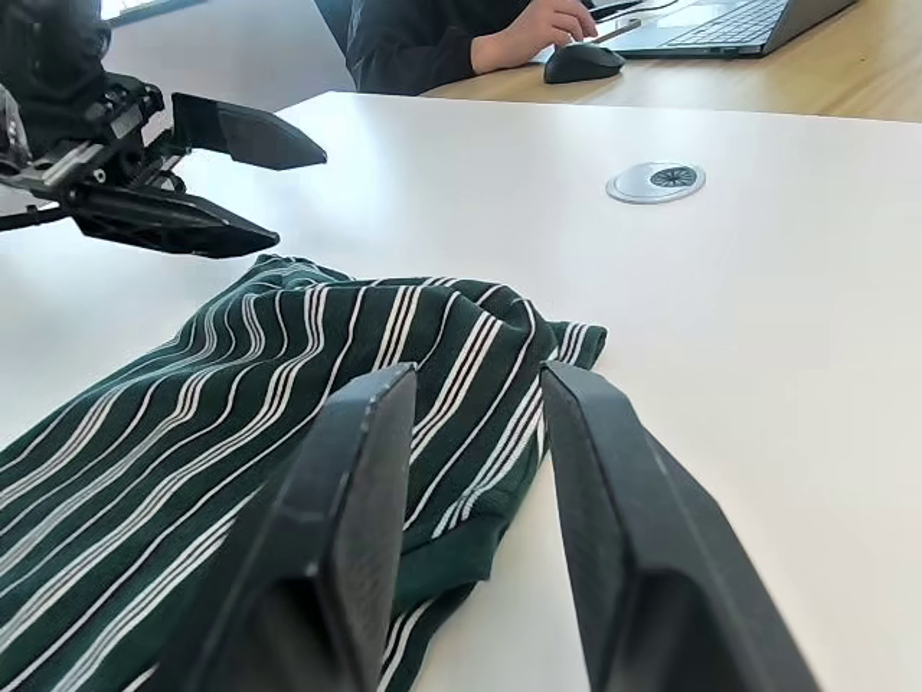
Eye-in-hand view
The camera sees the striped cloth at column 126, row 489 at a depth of 18.2 centimetres.
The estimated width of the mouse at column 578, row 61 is 4.4 centimetres.
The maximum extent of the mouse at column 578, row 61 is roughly 9.8 centimetres.
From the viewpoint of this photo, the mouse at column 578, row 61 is 53.7 centimetres away.
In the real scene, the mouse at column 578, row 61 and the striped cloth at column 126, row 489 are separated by 62.0 centimetres, point to point.
